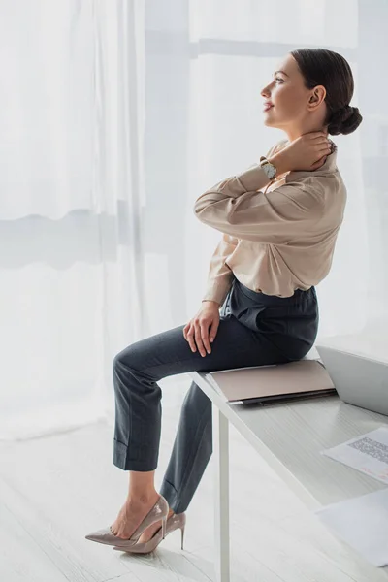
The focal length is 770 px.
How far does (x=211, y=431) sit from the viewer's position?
6.67 ft

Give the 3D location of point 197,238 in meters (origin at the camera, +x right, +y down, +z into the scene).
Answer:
(0.01, -0.21, 3.10)

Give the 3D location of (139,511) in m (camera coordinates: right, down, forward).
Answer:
(-0.14, 0.55, 1.94)

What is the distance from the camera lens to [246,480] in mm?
2461

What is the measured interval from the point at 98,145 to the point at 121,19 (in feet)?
1.50

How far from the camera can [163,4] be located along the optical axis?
285 centimetres

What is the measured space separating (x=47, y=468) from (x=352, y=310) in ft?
5.17

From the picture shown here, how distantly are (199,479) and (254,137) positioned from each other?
1.58 metres

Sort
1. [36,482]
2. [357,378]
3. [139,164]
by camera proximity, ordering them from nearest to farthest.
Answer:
1. [357,378]
2. [36,482]
3. [139,164]

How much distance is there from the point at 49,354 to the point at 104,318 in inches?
9.7

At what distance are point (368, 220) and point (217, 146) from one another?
0.81 meters

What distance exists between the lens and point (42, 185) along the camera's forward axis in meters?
2.79

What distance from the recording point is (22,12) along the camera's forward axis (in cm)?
265

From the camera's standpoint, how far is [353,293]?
11.3ft

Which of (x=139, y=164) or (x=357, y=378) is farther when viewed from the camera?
(x=139, y=164)

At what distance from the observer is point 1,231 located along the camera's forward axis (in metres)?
2.77

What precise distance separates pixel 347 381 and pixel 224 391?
0.86ft

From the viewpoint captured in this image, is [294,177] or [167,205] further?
[167,205]

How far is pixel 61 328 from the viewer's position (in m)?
2.92

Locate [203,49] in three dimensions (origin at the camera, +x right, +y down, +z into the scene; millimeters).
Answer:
(36, -931, 2977)

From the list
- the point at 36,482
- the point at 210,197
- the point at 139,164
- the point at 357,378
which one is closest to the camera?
the point at 357,378

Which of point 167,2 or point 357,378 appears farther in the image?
point 167,2

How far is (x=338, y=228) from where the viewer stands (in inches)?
70.4
